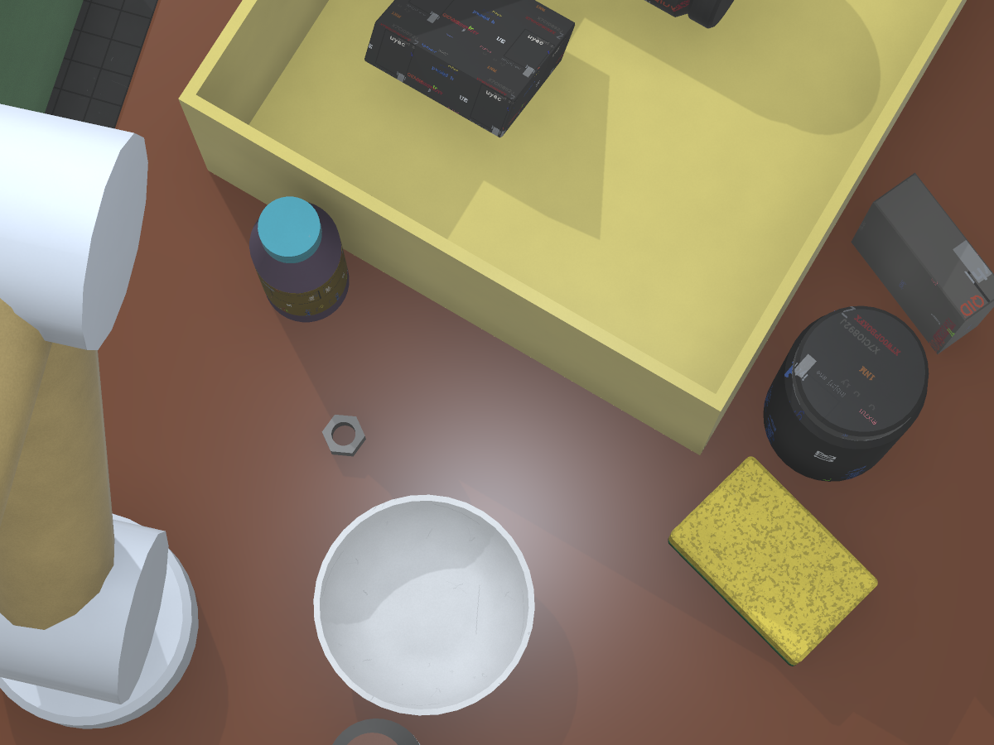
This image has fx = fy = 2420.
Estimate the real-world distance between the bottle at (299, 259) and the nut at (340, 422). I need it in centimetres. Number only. 11
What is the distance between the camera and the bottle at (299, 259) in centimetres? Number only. 117
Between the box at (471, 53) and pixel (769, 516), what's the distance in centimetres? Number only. 28
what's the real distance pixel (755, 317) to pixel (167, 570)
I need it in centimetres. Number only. 33
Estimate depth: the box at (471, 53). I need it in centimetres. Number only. 124
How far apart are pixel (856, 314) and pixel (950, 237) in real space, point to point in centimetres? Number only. 9
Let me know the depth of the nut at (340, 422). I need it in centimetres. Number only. 124
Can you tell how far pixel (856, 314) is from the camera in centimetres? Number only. 114
